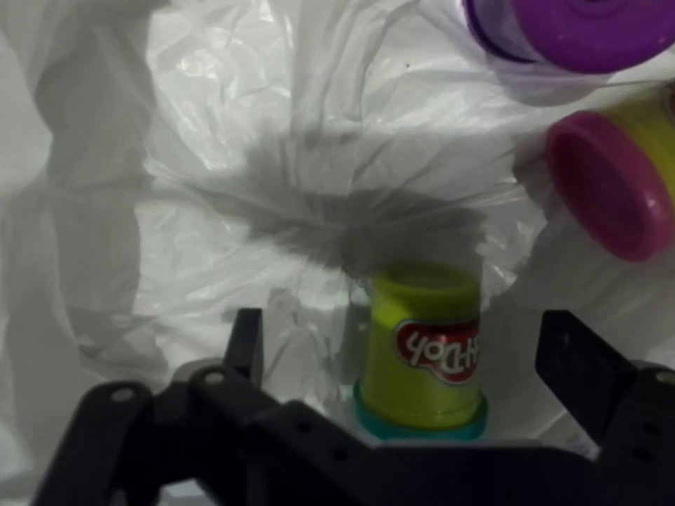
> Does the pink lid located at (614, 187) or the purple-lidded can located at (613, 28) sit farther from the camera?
My answer is the pink lid.
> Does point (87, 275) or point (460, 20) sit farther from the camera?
My answer is point (87, 275).
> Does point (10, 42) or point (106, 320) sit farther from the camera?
My answer is point (106, 320).
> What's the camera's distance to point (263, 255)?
About 200 mm from the camera.
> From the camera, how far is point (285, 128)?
I'd estimate 178 mm.
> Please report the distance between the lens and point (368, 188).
Its depth is about 191 mm.
